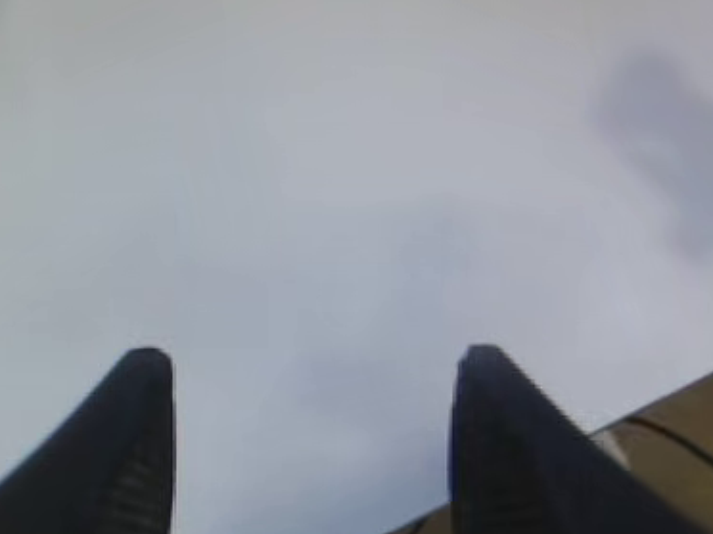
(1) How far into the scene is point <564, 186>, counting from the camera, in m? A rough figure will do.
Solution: That's 0.58 meters.
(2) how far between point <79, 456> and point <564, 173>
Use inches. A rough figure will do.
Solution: They're about 21 inches apart.
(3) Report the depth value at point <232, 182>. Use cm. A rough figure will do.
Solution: Depth: 51 centimeters.
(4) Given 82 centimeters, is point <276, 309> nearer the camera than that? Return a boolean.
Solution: true
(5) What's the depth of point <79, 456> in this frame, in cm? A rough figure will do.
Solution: 9 centimeters from the camera.
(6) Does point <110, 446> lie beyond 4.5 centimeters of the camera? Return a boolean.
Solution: true
